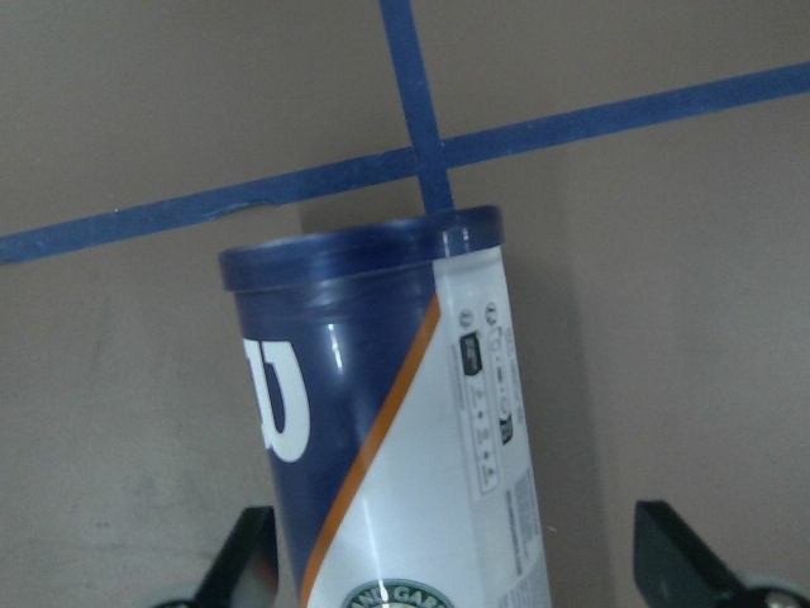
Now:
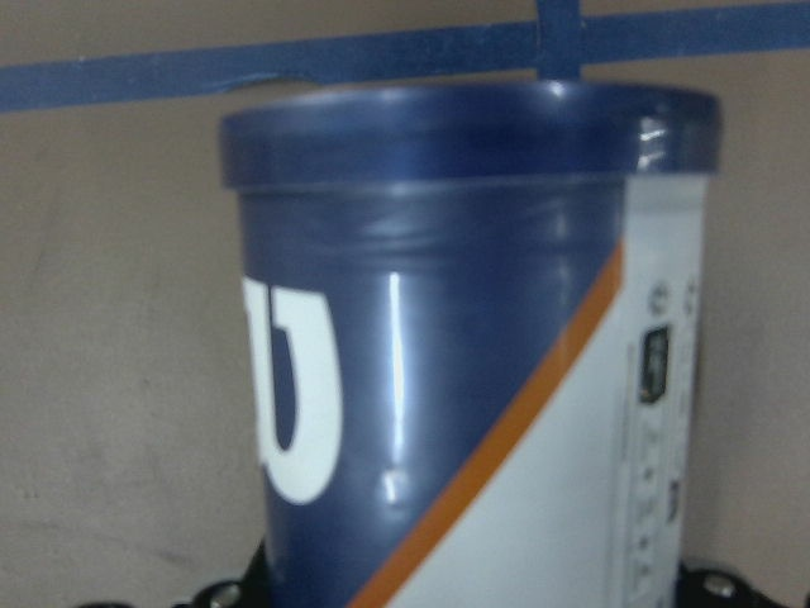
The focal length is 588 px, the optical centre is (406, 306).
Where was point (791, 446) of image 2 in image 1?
[644, 405]
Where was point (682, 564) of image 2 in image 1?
on the gripper
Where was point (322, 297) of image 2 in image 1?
[288, 343]
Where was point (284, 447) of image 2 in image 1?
[279, 431]
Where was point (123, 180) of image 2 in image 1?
[151, 286]
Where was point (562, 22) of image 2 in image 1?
[429, 144]
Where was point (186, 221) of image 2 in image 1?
[197, 307]
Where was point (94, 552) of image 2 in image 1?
[153, 562]
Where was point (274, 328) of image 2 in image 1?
[265, 364]
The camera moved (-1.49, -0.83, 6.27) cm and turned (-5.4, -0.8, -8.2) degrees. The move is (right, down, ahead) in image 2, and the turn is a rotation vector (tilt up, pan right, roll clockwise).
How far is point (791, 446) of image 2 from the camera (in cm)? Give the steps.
In image 1: (644, 405)
Lens distortion: small
With the camera's turn undone = (644, 405) rotated by (5.4, 0.8, 8.2) degrees = (638, 382)
Shift in x = 638 - 791 = -153 px
Pixels from centre = 638 - 406 = 232 px
Depth = (focal length · move right - pixels from centre · move ahead) / shift = (588 · (-1.49) - 232 · 6.27) / (-153) = (-876.12 - 1454.64) / (-153) = -2330.76 / (-153) = 15.2 cm
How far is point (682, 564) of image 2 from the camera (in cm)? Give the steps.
In image 1: it moves with the camera, so can't triangulate
Estimated depth ≈ 11.7 cm
